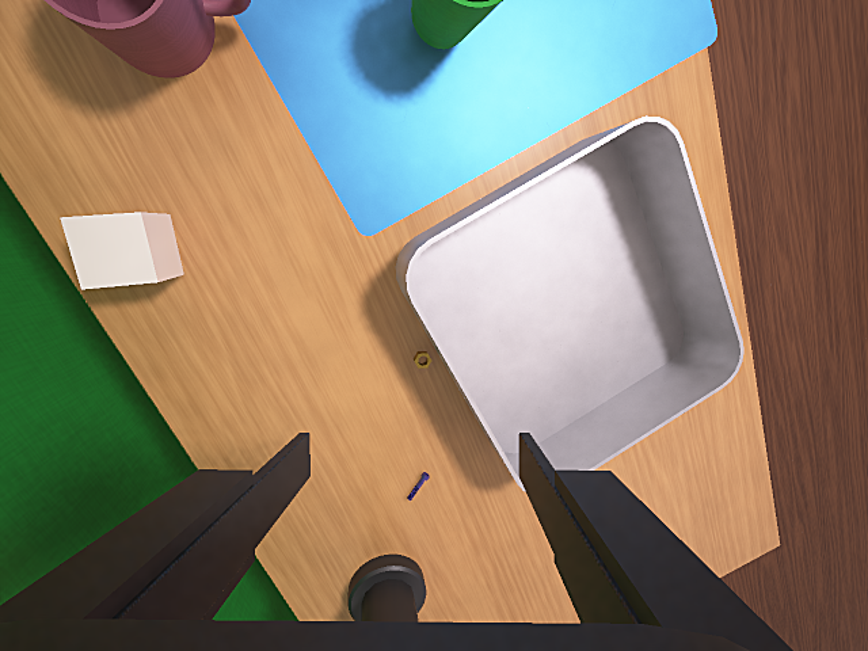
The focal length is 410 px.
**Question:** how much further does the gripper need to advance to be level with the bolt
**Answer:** 29.8 cm

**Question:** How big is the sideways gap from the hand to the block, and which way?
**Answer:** 22.8 cm left

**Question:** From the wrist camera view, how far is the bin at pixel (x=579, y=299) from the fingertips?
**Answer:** 34.9 cm

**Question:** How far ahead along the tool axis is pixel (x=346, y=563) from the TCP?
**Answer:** 30.5 cm

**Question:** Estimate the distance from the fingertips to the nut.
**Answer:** 27.5 cm

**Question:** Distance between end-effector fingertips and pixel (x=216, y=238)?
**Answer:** 30.9 cm

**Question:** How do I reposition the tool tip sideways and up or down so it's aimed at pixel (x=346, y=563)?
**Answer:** 9.8 cm left and 24.2 cm down

